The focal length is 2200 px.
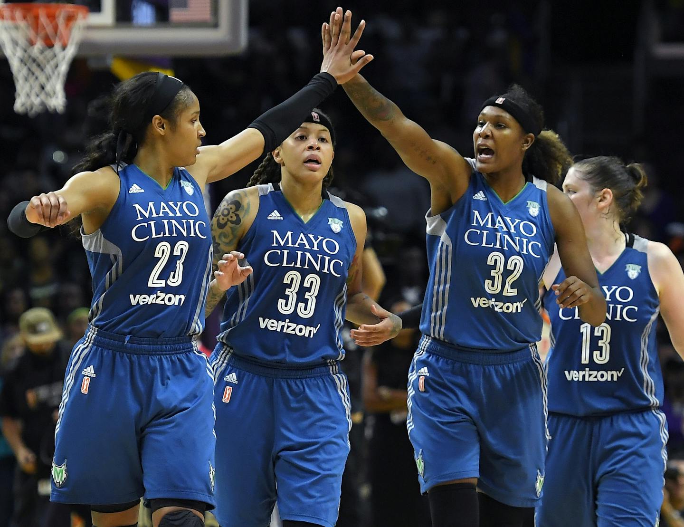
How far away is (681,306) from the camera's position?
11.4 meters

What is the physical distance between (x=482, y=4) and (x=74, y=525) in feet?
58.1

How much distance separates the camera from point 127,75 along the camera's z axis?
58.3 feet

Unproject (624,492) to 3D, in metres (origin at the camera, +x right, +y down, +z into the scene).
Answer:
(1.39, 1.13, 10.87)

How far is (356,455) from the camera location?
1491 cm

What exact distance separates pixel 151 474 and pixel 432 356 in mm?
2107

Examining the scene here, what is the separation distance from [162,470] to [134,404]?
310 mm

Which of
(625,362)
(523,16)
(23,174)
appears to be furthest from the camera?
(523,16)

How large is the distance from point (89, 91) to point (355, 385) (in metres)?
14.3

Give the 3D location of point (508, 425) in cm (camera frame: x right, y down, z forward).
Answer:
(78, 75, 1027)

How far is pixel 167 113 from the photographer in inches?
364

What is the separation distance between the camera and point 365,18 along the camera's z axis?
108ft

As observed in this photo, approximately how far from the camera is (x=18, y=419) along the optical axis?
62.7ft

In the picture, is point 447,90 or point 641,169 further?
point 447,90

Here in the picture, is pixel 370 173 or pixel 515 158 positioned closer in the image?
pixel 515 158

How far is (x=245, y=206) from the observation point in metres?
10.7

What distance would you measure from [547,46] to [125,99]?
2467 centimetres

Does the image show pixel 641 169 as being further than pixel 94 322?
Yes

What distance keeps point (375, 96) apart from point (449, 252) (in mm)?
818

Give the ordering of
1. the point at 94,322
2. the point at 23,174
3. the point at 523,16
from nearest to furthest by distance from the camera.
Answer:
the point at 94,322, the point at 23,174, the point at 523,16

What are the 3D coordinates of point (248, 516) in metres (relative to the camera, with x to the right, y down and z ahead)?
(-0.44, 1.18, 10.25)

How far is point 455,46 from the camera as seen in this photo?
30.3 m

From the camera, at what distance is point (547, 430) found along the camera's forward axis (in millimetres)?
10859
